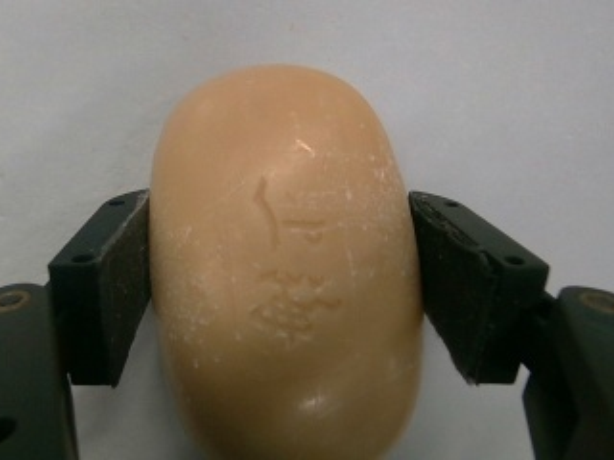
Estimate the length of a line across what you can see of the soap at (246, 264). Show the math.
Actual size ~ 5.2 cm
Edge pixels: (152, 269), (415, 256)
Size in the image = sqrt((415 - 152)**2 + (269 - 256)**2) = 263 px
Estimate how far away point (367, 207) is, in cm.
7.8
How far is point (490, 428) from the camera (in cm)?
10.5
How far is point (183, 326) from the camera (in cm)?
7.6
